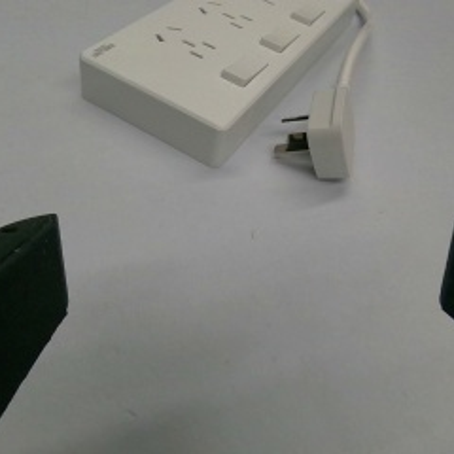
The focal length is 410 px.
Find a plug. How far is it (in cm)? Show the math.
Location: (320, 148)
Endpoints: (314, 93), (314, 171)
Size in pixels = 171 - 93 = 78 px
Actual size ~ 3.7 cm
Distance = focal length * actual size / size in pixels = 410 * 3.7 / 78 = 19.4 cm
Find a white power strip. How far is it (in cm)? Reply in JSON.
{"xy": [195, 70], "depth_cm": 20.8}
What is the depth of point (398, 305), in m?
0.171
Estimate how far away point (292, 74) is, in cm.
23.9
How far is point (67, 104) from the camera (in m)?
0.213
